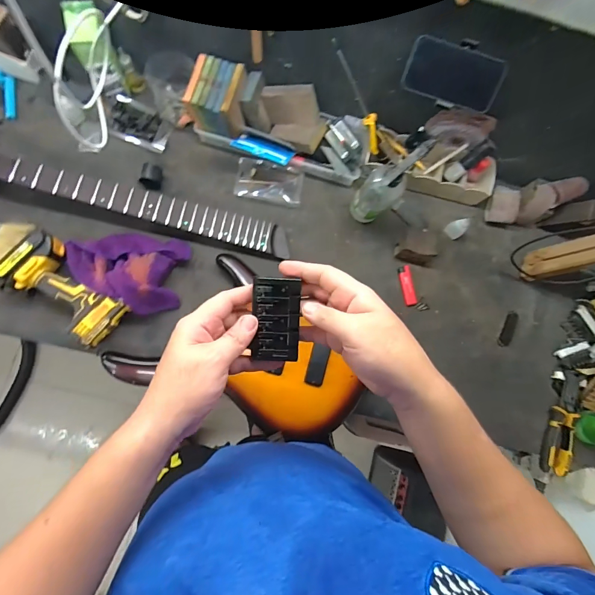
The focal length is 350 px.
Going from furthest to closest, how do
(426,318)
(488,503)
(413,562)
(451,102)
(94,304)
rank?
(426,318) > (94,304) > (451,102) > (488,503) > (413,562)

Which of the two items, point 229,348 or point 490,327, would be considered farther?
point 490,327

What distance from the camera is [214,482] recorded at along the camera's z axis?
36.9cm

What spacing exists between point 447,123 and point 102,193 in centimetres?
66.4

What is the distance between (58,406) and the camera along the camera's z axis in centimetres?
136.7

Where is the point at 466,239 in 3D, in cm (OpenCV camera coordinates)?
(37.2, -12.8, 76.5)

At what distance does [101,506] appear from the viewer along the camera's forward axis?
11.08 inches

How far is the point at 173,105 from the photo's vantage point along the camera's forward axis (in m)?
0.72

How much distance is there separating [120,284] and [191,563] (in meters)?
0.47

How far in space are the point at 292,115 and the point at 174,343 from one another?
22.29 inches

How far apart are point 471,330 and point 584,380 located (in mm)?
251

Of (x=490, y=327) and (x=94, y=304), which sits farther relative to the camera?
(x=490, y=327)

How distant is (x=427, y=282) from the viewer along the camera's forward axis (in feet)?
2.42

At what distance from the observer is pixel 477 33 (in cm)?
51.3

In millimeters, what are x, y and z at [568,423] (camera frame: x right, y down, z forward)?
(544, 253, 698)

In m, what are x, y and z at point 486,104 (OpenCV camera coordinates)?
(0.304, -0.311, 0.560)

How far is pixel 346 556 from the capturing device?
237 mm

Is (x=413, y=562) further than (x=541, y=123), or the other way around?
(x=541, y=123)

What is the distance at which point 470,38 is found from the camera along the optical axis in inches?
20.44

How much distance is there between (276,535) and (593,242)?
2.416ft

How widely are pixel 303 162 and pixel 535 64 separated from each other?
0.45 m

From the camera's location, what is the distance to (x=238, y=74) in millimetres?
639

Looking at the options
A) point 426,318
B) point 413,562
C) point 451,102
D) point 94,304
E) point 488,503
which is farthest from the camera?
point 426,318
